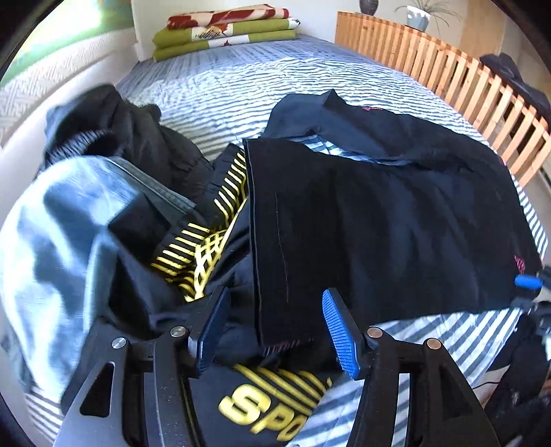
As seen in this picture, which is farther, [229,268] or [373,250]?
[373,250]

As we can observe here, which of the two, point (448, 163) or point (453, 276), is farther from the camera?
point (448, 163)

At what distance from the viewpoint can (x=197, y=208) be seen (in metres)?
0.180

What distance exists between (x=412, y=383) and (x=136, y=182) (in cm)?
21.3

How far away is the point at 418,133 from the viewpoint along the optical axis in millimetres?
327

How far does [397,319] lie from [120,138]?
12.83 inches

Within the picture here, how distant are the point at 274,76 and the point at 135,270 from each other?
1.914ft

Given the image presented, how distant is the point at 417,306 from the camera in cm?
17.8

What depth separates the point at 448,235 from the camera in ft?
0.699

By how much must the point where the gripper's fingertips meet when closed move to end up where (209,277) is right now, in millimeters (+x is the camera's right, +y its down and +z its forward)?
(-48, -2, 19)

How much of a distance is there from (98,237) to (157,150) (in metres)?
0.104

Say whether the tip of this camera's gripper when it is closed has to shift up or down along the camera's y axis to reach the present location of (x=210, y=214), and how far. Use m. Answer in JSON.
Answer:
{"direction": "up", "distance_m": 0.052}

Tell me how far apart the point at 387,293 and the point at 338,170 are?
149 millimetres

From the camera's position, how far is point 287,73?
486 millimetres

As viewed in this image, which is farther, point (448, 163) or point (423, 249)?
point (448, 163)

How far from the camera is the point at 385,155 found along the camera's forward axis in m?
0.277

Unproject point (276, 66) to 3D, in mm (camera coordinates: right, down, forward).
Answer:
(4, -538, 529)

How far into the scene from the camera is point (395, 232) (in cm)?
21.4

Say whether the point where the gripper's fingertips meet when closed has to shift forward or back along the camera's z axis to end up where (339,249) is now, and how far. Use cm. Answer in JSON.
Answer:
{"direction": "forward", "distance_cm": 6.1}

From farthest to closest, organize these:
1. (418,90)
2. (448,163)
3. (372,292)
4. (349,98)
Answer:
(418,90) → (349,98) → (448,163) → (372,292)

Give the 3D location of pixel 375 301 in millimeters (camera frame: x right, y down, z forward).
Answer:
(97, 65, 181)

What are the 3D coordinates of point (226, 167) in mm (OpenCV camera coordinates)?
(-48, -66, 200)

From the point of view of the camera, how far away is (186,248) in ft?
0.523

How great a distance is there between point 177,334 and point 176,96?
0.579 meters

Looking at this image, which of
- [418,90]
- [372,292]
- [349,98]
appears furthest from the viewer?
[418,90]

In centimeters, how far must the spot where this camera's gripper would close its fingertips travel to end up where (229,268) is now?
4.2

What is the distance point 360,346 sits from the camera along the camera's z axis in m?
0.066
